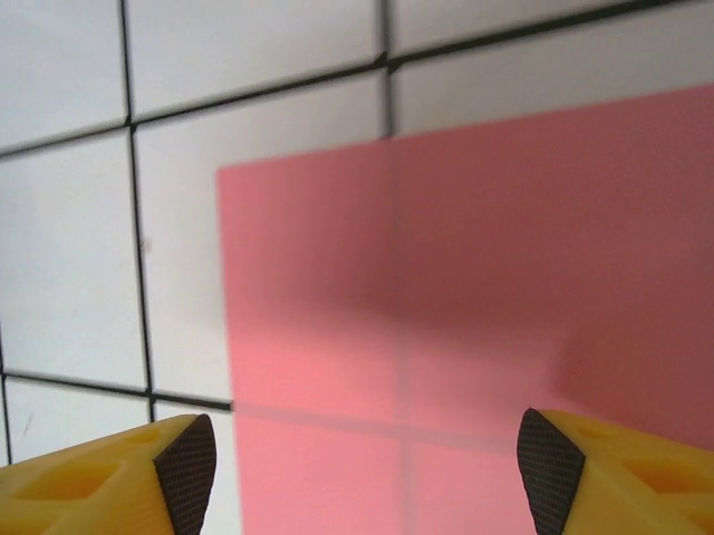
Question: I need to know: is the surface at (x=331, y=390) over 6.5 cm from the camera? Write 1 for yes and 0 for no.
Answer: 1

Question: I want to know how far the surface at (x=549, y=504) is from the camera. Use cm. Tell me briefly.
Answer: It's about 8.0 cm away.

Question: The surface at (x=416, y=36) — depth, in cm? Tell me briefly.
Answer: I'd estimate 11.2 cm.

